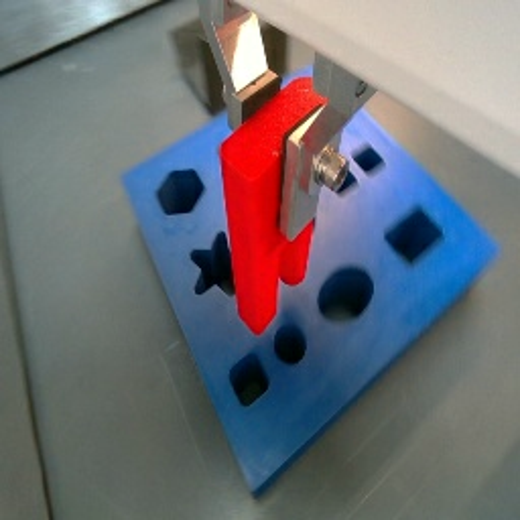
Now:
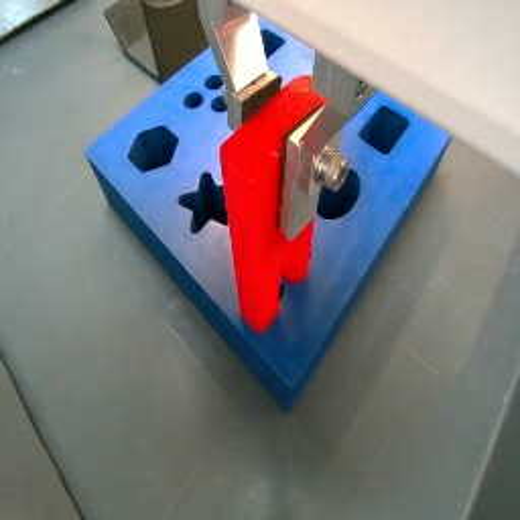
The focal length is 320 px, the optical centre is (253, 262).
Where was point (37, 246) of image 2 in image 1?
[70, 247]
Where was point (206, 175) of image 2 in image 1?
[221, 235]
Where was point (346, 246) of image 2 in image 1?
[341, 358]
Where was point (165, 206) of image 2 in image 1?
[178, 256]
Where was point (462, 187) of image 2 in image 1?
[497, 314]
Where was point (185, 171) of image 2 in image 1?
[203, 225]
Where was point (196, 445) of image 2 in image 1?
[163, 496]
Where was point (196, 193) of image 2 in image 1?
[208, 252]
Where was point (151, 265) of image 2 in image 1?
[162, 298]
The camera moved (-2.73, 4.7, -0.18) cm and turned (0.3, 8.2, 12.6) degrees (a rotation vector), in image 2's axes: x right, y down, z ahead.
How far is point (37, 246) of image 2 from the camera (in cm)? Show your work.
In image 1: (70, 247)
Lens distortion: small
Corrected for the turn = (70, 247) rotated by (-0.3, -8.2, -12.6) degrees = (5, 297)
Parallax in y = 297 - 246 = 51 px
Pixels from centre = 297 - 262 = 35 px
Depth = (focal length × move down - pixels from centre × move ahead) / parallax = (320 × 4.7 - 35 × (-0.18)) / 51 = (1504 - (-6.3)) / 51 = 1510.3 / 51 = 29.6 cm
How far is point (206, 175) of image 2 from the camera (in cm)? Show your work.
In image 1: (221, 235)
Lens distortion: small, but non-square pixels can throw off triangulation
Depth ≈ 25.8 cm
